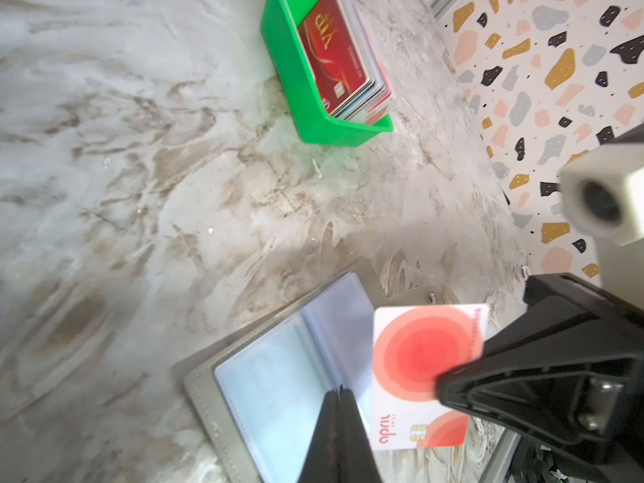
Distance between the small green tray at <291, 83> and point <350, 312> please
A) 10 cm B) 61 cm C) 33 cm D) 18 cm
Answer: D
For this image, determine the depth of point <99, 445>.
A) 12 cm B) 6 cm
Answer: A
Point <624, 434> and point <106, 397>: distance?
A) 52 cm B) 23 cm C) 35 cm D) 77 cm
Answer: B
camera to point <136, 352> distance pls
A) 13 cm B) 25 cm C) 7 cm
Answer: A
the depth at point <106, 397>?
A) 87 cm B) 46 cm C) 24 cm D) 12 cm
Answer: D
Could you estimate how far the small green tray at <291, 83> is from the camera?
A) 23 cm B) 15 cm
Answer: A
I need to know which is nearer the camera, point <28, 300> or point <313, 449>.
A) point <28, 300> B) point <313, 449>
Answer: B
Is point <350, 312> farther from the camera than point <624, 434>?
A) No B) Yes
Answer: B
